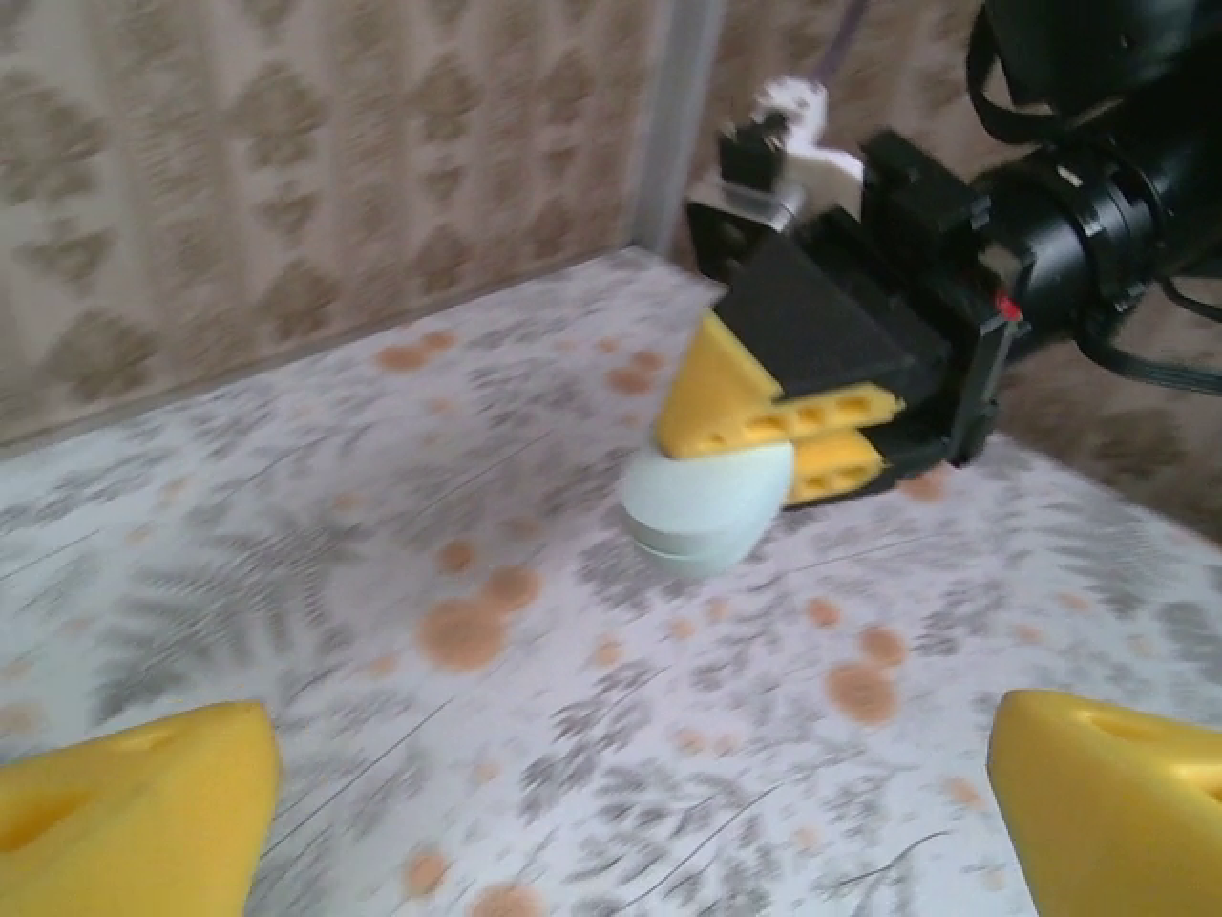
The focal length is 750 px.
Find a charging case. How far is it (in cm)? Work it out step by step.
Pixel: (703, 511)
Edge pixels: (625, 512), (780, 507)
Apparent size = √((780 - 625)² + (512 - 507)²) = 155 px
Real size ≈ 4.4 cm
Distance from the camera = focal length × real size / apparent size = 750 × 4.4 / 155 = 21.3 cm
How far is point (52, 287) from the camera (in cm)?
44.2
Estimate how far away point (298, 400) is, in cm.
52.1
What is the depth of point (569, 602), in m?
0.423
